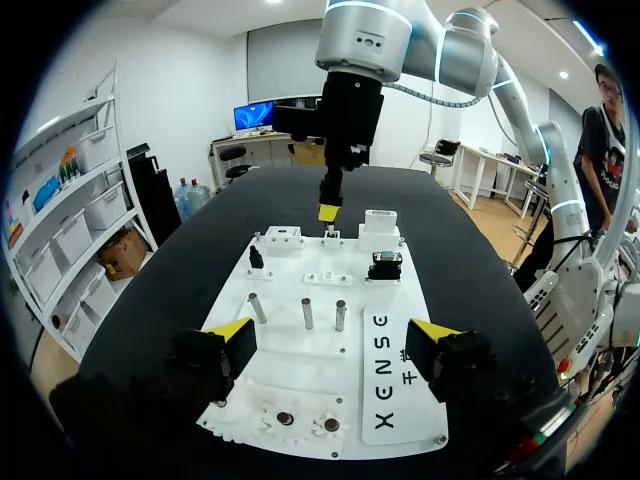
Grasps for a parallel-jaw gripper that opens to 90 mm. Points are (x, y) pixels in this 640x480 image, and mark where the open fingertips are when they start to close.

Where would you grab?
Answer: [[258, 244], [311, 243]]

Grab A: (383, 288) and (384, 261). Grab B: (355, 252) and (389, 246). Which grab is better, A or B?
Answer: A

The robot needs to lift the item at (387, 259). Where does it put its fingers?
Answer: [[361, 272], [406, 275]]

